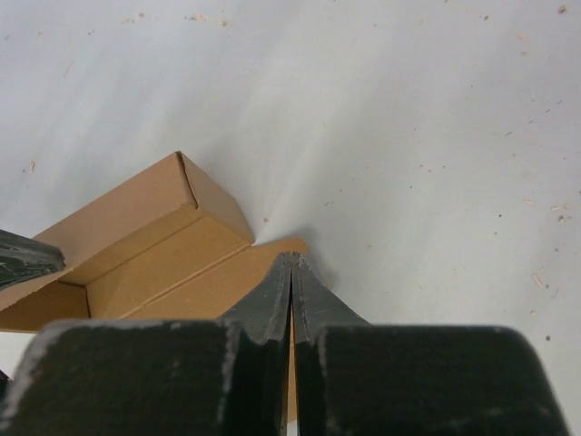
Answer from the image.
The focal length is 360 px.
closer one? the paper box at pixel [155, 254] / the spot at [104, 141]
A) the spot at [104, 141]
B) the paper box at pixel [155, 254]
B
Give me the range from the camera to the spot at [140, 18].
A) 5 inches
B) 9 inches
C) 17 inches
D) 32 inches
C
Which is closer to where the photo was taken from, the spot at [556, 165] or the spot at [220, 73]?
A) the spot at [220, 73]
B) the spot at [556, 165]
B
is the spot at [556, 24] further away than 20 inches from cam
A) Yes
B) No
B
